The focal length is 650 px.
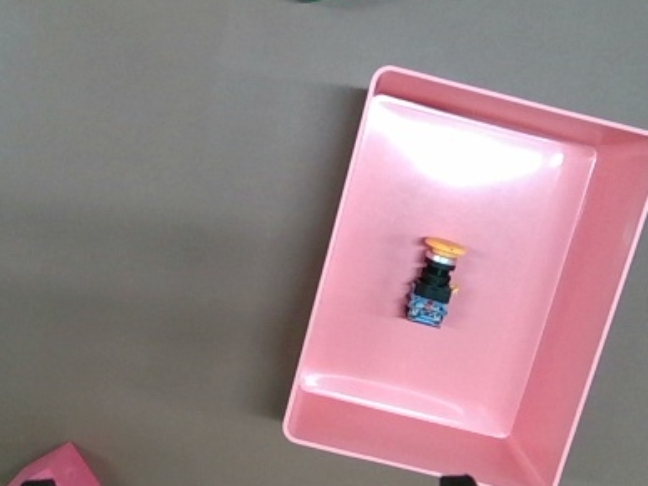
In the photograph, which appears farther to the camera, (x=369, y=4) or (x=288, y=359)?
(x=288, y=359)

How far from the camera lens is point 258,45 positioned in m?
0.596

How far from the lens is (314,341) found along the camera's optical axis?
63.7cm

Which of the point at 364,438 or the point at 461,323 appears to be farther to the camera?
the point at 461,323

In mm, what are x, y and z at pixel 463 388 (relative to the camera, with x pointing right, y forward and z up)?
(138, 646, -144)

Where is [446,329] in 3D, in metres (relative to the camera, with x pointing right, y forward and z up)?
(0.119, 0.637, -0.085)

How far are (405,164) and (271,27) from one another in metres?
0.177

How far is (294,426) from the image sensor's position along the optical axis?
1.832 ft

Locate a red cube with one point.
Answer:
(74, 476)

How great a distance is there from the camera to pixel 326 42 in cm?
59.8

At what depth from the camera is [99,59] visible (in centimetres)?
59.3

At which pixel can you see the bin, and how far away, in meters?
(600,283), 0.565 meters

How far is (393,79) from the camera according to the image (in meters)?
0.540

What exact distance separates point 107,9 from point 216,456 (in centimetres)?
44.6

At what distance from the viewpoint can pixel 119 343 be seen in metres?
0.630

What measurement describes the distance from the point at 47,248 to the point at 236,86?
9.50 inches

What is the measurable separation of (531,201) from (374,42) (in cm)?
20.9

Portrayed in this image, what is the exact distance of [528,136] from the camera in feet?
2.005
